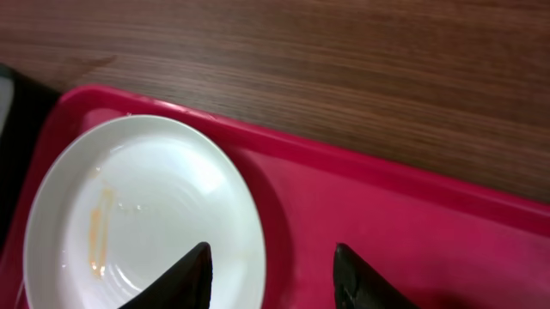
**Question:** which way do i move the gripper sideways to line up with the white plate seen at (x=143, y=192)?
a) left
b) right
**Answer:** a

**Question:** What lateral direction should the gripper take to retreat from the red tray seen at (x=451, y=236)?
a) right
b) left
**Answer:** b

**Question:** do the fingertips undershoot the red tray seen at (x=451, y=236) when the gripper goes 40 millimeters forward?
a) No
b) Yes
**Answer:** b

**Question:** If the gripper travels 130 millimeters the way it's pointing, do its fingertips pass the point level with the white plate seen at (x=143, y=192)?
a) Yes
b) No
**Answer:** a

